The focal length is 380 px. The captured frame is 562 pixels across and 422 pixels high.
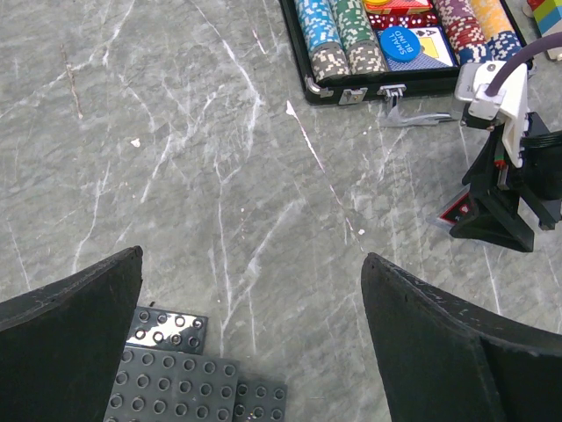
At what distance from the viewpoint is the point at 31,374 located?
0.075m

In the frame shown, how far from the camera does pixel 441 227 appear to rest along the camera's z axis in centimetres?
42.3

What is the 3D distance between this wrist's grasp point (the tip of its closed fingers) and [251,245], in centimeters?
23.6

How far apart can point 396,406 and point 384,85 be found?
1.265ft

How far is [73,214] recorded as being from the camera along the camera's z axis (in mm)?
365

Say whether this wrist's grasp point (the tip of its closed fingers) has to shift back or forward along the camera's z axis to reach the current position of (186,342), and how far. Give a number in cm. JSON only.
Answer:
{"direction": "forward", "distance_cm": 18.7}

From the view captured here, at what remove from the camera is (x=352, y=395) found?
1.151 feet

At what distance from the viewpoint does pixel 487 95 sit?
280mm

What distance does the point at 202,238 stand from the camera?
37.8 cm

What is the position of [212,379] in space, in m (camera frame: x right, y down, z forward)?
(-0.053, 0.131, 0.293)

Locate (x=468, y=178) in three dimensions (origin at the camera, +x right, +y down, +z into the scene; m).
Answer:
(0.209, -0.036, 0.430)

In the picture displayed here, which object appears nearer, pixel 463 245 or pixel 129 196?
pixel 129 196

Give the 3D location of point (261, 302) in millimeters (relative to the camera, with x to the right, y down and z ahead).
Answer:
(-19, 89, 366)

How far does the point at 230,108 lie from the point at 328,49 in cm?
12.8

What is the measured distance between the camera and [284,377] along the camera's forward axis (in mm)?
346

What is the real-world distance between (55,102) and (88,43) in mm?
86

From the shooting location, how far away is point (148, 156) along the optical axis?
0.398m

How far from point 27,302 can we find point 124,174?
322 millimetres

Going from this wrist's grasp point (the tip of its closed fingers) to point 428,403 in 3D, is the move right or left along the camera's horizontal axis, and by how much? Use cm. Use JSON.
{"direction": "right", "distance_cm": 4.8}

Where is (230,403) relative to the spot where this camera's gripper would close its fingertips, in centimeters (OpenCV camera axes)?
(-2.7, 13.1, 14.1)

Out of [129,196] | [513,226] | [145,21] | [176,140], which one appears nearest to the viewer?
[513,226]

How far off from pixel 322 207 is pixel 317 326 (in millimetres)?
124

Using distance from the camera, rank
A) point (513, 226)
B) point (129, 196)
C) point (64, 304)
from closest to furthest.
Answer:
point (64, 304) < point (513, 226) < point (129, 196)

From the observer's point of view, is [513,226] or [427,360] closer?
[427,360]

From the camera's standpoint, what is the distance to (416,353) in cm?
9.9

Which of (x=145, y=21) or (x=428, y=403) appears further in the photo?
(x=145, y=21)

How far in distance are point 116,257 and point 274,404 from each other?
0.251 m
